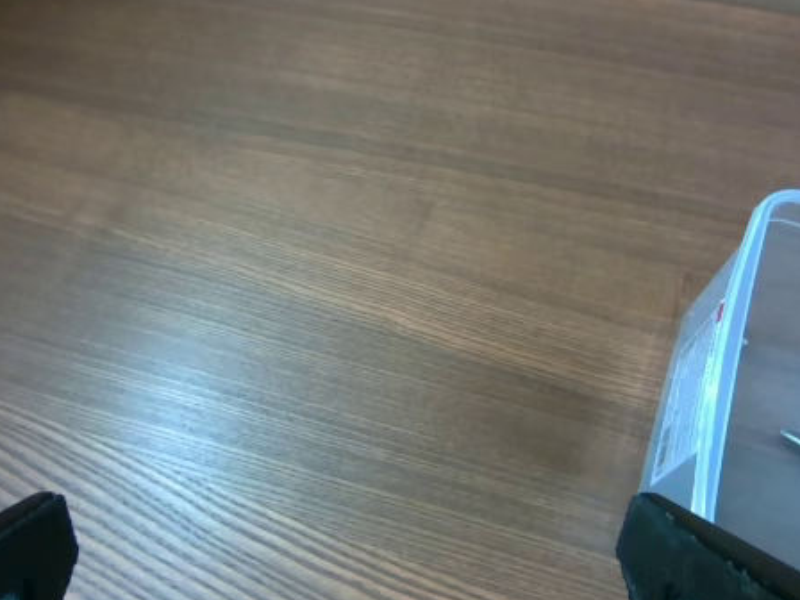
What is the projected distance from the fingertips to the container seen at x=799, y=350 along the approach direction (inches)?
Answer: Still 8.6 in.
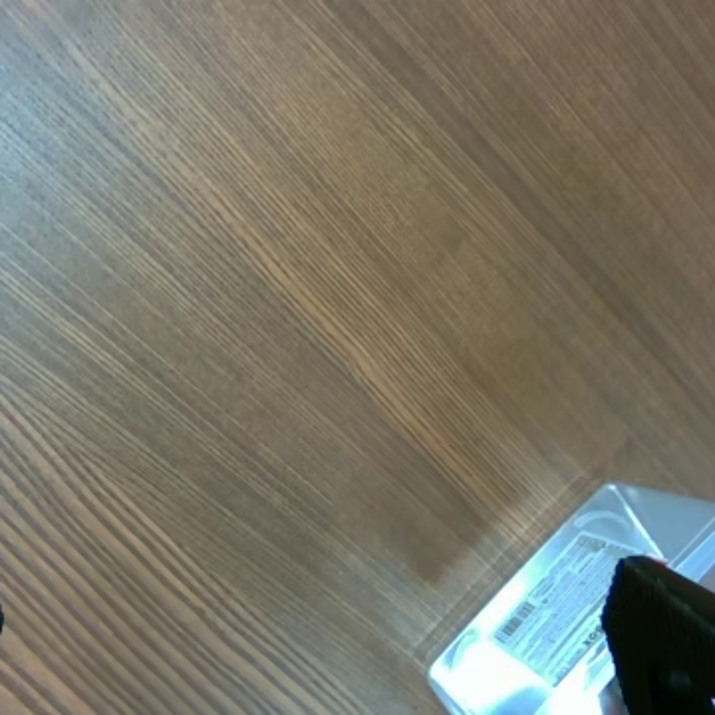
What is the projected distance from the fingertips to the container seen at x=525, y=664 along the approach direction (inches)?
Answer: Still 5.4 in.
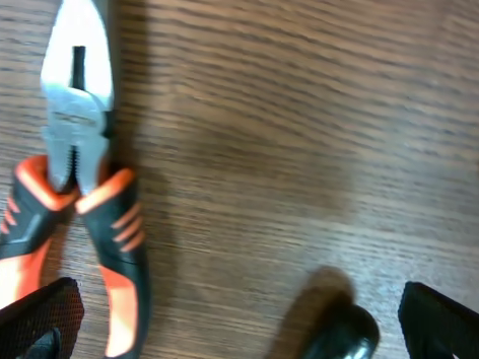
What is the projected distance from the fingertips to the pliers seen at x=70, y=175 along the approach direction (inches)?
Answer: Still 0.6 in.
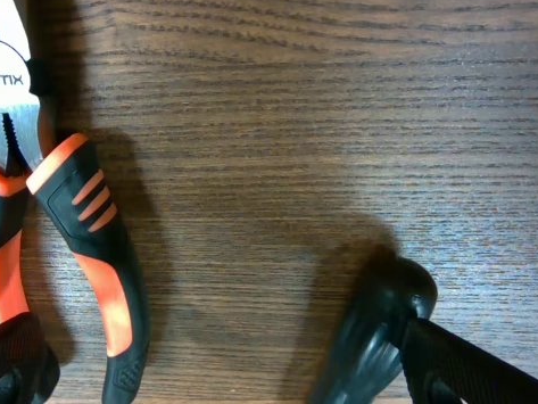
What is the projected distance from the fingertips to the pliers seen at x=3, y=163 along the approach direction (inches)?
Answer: Still 0.6 in.
